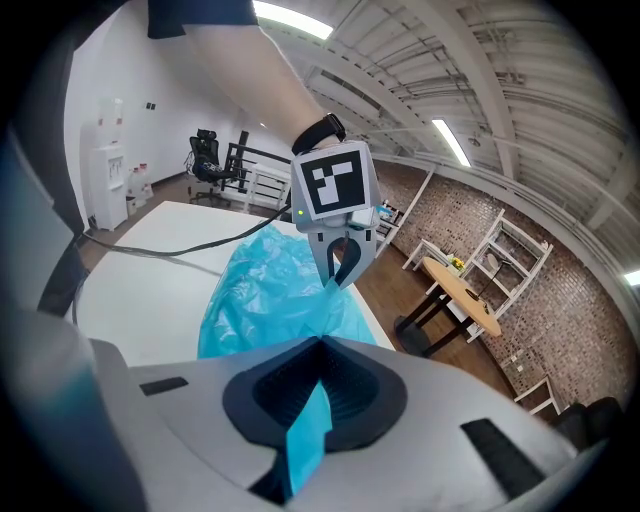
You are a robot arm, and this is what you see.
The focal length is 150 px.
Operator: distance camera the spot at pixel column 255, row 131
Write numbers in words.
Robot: Two hundred eighty-five centimetres
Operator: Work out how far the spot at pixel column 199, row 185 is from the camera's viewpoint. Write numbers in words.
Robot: Two hundred nine centimetres
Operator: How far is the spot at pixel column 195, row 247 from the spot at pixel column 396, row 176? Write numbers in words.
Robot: Five hundred forty-one centimetres
